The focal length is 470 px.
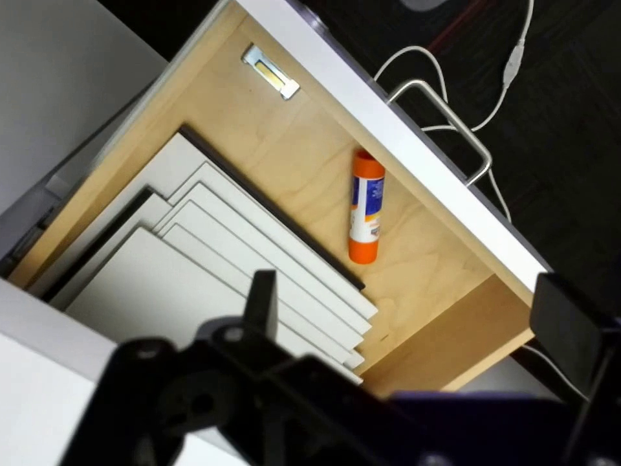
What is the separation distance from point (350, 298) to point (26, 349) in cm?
28.0

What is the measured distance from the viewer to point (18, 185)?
42.6 cm

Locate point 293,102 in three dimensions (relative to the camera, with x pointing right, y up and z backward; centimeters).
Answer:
(-1.4, 10.5, -38.4)

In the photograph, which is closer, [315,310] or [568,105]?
[315,310]

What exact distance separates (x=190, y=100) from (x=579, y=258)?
1.34m

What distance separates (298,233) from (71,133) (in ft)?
1.00

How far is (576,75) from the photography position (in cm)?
111.6

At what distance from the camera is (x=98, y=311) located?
17.19 inches

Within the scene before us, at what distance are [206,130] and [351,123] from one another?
0.14 m

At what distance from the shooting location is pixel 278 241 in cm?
43.4

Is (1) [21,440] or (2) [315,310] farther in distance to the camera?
(2) [315,310]

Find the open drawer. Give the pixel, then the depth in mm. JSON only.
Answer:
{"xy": [298, 149], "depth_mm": 403}

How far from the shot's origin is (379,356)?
532 millimetres

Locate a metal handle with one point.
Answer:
[451, 120]

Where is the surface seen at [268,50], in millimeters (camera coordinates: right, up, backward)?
(-26, 112, -292)

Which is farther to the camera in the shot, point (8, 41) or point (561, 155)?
point (561, 155)

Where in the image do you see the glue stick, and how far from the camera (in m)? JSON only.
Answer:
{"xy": [365, 206], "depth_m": 0.408}

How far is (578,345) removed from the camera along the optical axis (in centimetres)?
13.1

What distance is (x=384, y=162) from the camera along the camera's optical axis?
0.33 m

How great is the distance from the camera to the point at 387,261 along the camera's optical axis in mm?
470
